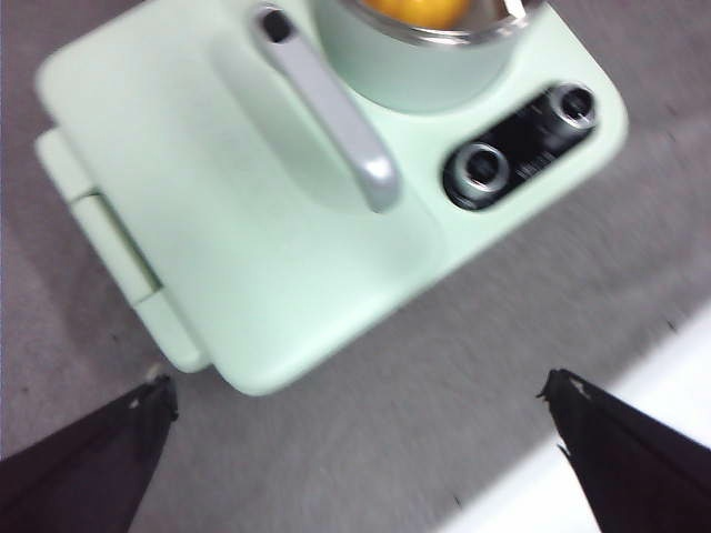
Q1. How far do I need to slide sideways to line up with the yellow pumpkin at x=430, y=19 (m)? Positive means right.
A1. 0.038

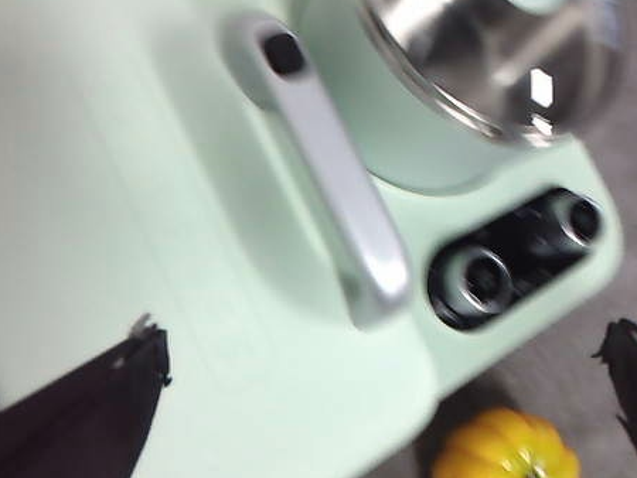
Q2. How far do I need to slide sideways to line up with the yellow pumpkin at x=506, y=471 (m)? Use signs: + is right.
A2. 0.061

